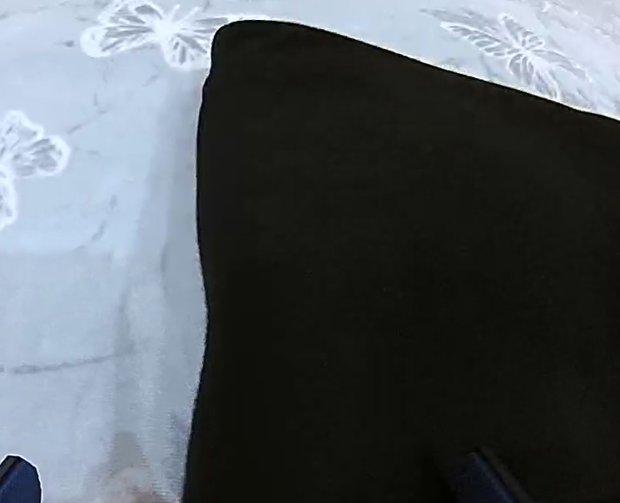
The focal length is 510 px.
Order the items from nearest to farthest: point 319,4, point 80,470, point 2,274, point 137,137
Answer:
point 80,470 → point 2,274 → point 137,137 → point 319,4

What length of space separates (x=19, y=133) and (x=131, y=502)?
0.619 ft

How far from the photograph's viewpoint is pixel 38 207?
198mm

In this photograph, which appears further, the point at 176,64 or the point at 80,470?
the point at 176,64

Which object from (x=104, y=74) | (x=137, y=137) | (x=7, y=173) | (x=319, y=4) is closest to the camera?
(x=7, y=173)

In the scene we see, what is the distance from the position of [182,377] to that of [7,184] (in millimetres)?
126

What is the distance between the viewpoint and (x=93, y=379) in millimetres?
158

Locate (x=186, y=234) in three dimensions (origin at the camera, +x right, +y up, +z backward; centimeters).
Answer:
(-5.0, 0.7, -20.2)

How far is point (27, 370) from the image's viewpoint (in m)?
0.154

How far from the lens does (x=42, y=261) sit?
0.182 meters

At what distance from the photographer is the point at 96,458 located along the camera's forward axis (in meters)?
0.142

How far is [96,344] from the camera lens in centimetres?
16.6

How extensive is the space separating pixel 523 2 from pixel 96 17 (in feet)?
1.410

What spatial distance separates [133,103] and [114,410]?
164 mm

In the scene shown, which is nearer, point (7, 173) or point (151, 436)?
point (151, 436)

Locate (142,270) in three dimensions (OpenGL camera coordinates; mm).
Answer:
(-64, -7, -188)

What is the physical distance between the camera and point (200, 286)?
0.619 ft

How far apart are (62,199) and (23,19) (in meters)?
0.195

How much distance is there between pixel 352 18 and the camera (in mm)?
349

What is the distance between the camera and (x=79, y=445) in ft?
0.470

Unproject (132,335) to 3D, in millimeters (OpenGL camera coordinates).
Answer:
(-62, -29, -171)

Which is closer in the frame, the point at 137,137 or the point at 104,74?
the point at 137,137

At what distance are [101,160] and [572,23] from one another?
51.3 centimetres
